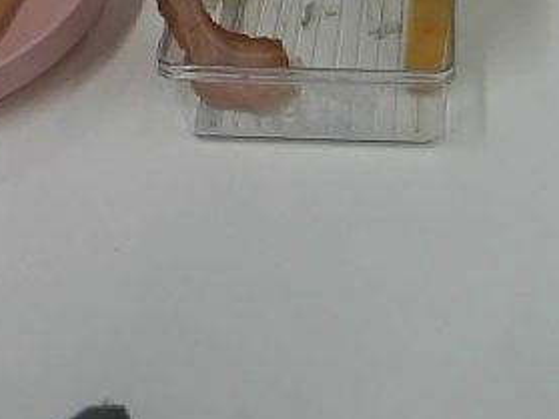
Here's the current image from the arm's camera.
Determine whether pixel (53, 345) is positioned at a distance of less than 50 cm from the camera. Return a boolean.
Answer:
true
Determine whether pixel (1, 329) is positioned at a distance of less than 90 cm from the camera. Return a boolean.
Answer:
true
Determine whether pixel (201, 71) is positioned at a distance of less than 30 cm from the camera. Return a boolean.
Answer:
false
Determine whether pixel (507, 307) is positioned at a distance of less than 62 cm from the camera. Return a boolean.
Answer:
true
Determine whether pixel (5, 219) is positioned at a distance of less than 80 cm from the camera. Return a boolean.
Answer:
true
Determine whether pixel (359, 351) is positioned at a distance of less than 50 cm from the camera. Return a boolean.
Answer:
true
